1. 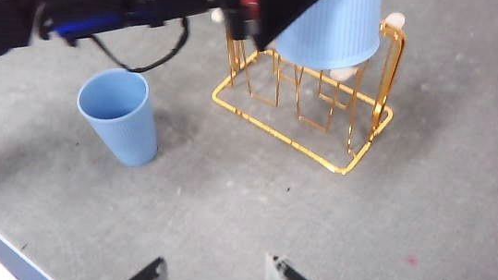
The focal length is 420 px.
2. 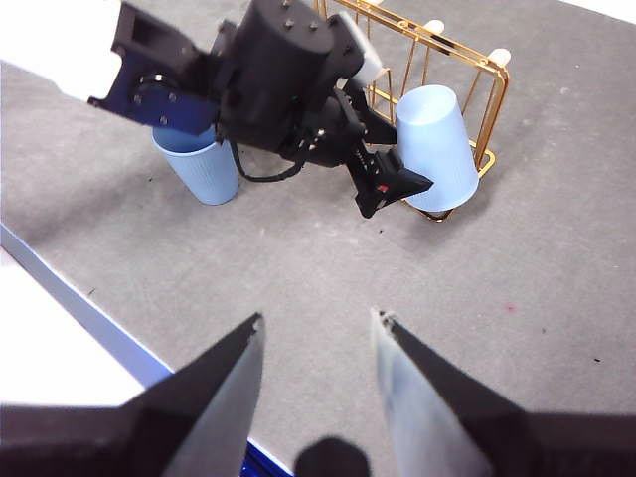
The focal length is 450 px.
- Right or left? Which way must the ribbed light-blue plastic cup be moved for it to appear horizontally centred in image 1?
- Right.
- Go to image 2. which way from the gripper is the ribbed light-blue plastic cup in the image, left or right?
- Right.
